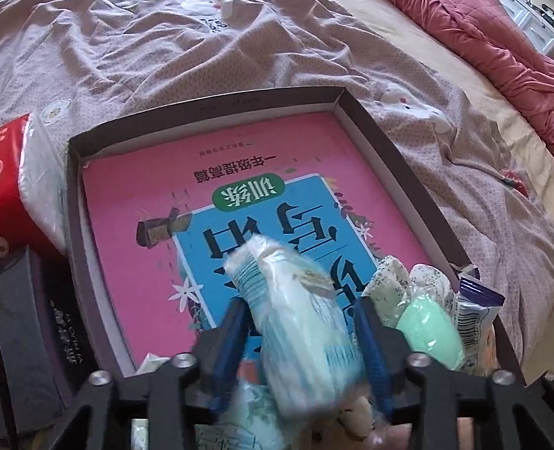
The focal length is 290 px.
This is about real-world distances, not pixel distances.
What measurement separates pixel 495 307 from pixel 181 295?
18.2cm

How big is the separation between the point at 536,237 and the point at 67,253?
1.475 feet

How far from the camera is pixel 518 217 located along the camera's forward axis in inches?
10.51

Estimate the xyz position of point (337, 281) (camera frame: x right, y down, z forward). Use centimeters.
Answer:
(3.8, 3.6, 18.0)

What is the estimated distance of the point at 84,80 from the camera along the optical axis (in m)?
0.21

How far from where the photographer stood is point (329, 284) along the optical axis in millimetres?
121

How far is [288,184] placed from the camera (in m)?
0.20

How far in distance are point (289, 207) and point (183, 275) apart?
8.3cm

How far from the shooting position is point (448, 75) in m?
0.41

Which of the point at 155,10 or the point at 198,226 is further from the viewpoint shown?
the point at 155,10

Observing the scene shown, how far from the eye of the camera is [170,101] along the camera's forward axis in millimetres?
207

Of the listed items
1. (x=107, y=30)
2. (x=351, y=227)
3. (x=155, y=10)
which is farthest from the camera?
(x=155, y=10)

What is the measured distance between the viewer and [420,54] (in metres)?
0.43

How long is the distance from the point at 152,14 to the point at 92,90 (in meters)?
0.16

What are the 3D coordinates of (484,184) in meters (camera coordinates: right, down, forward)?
(0.234, -0.048, 0.267)

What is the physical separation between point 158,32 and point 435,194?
34.6cm

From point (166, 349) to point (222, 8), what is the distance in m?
0.42

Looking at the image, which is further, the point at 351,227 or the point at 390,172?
the point at 390,172

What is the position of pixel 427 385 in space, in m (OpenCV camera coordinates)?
(0.039, 0.043, 0.061)

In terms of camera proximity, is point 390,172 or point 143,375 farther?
point 390,172

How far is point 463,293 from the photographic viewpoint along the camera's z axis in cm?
14.0

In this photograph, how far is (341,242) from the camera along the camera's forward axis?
0.19 m

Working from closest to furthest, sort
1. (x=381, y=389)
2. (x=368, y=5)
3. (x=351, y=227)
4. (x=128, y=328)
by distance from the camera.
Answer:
1. (x=381, y=389)
2. (x=128, y=328)
3. (x=351, y=227)
4. (x=368, y=5)
